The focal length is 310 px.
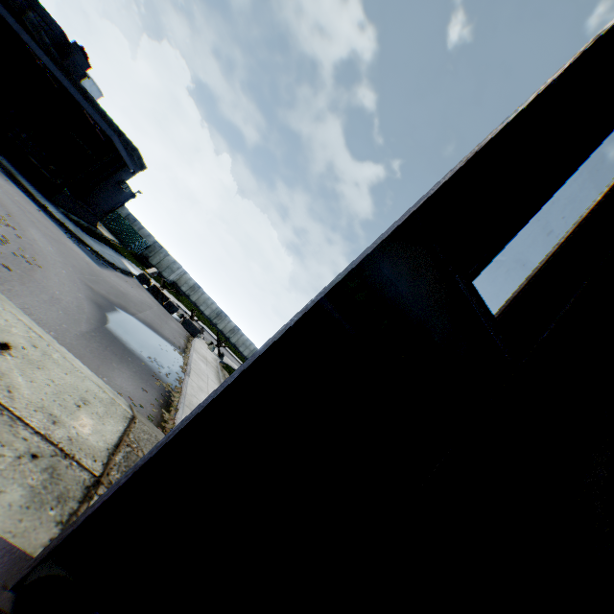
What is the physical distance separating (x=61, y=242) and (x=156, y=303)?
1046cm

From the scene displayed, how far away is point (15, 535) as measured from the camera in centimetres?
282

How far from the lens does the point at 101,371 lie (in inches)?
327

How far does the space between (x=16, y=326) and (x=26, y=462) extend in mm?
3002

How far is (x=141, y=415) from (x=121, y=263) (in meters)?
21.1

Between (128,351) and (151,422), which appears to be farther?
(128,351)

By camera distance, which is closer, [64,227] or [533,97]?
[533,97]

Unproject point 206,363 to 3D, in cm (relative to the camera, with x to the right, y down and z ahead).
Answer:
(-712, 399, 2181)

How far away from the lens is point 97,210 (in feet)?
93.6

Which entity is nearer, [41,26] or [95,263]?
[95,263]

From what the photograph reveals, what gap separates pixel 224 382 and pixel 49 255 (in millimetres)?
13470

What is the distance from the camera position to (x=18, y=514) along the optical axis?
2.98 meters

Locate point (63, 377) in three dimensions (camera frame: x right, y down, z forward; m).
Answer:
(-4.22, 1.22, 5.33)

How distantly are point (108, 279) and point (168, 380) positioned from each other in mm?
8986

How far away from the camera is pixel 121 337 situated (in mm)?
11812

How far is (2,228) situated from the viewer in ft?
33.9

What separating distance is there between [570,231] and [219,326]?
58.9 m

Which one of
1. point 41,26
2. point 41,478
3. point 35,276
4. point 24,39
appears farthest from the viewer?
point 41,26

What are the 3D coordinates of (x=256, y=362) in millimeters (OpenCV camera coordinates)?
(-489, 535, 2979)

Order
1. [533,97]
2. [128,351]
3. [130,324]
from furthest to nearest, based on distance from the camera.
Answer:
[130,324], [128,351], [533,97]

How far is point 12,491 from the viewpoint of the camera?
10.2 ft

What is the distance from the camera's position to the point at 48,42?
836 inches

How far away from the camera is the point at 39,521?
10.2 ft
